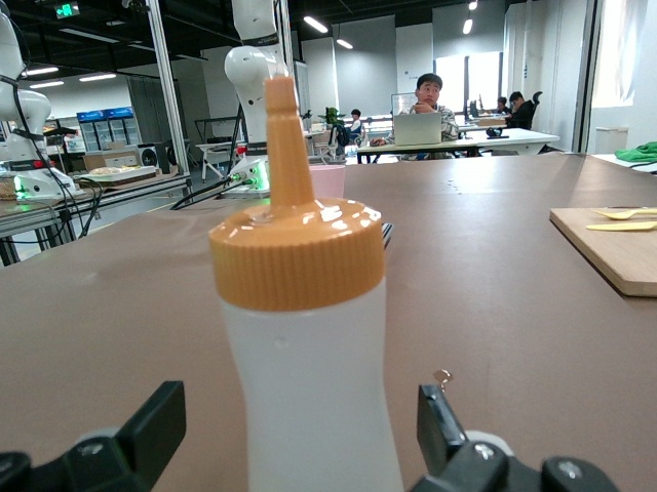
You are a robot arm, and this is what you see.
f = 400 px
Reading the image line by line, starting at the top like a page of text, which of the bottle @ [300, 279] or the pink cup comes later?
the bottle
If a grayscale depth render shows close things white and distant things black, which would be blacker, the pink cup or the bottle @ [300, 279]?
the pink cup
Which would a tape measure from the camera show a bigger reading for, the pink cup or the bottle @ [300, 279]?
the pink cup
